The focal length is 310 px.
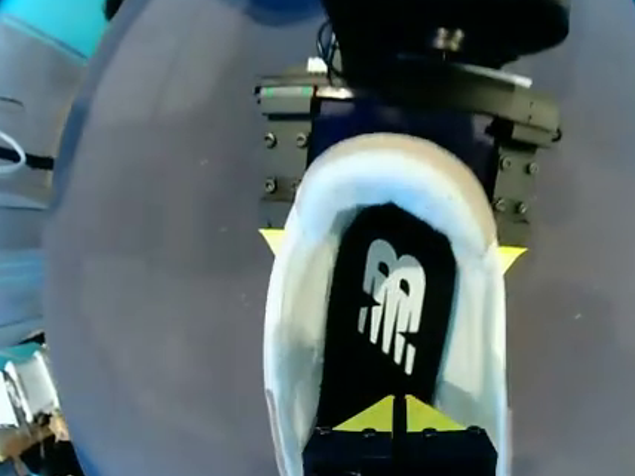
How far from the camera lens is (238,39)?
0.219 meters

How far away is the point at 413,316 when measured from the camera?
0.130 metres

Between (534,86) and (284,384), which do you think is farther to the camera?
(534,86)

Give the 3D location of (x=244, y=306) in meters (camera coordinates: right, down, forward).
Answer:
(-0.049, 0.042, 0.198)

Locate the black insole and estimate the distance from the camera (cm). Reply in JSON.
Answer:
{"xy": [393, 298], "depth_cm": 13.4}

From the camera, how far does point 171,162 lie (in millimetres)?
222

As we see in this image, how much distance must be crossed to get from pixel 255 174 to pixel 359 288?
0.354 feet

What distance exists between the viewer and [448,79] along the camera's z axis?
104mm

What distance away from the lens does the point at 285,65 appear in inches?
8.03

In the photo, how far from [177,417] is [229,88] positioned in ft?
0.848

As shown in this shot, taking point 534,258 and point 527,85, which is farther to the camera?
point 534,258

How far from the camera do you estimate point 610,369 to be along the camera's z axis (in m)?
0.130

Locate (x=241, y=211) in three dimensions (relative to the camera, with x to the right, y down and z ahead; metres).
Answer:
(-0.051, -0.018, 0.202)

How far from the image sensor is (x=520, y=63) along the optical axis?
163 millimetres

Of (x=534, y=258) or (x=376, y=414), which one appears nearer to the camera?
(x=376, y=414)

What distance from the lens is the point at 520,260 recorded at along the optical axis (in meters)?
0.157

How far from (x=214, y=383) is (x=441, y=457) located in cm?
18.3
